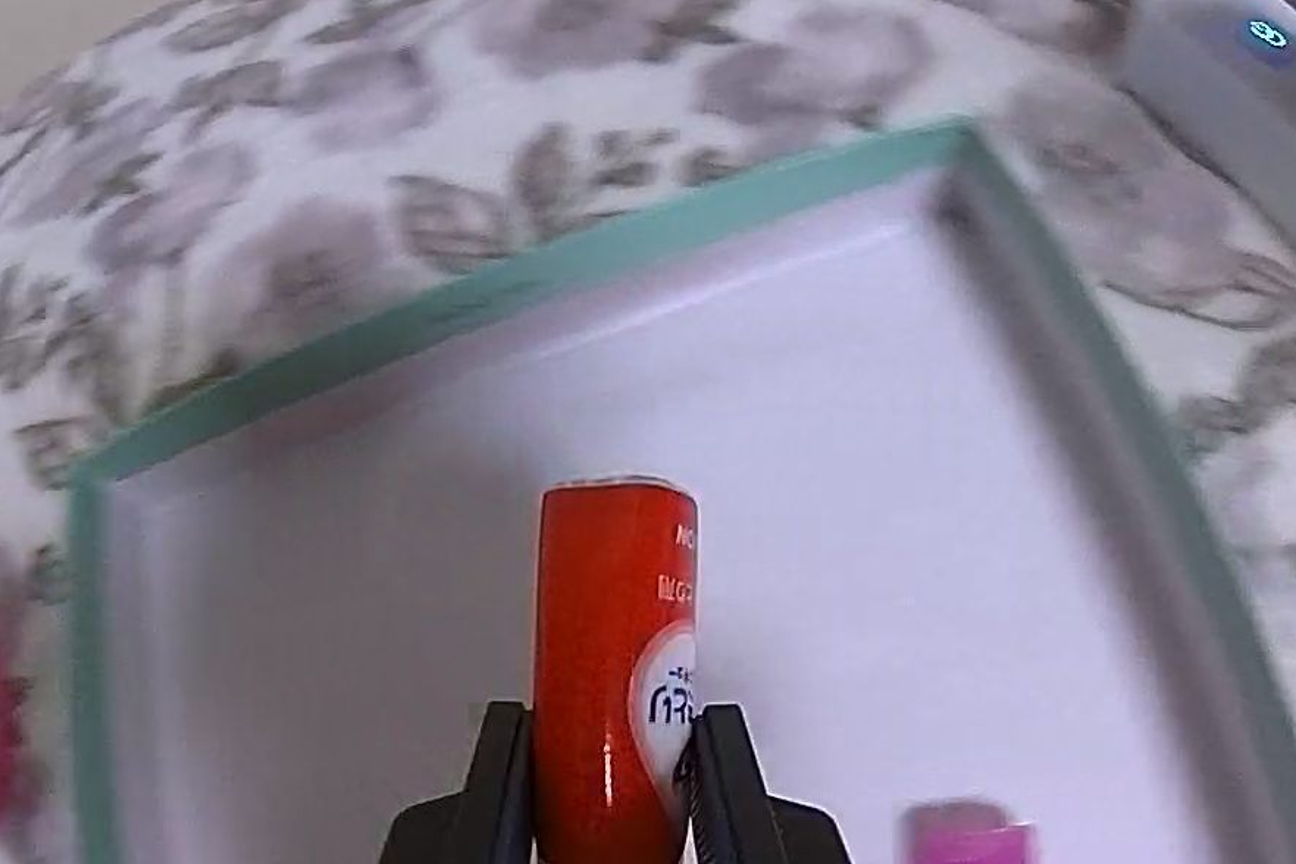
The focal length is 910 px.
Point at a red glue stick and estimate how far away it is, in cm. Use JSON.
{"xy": [617, 660], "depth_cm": 10.9}
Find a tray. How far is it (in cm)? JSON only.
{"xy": [526, 294], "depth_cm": 19.4}
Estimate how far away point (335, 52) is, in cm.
28.4
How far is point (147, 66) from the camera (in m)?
0.320
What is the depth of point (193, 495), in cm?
22.0
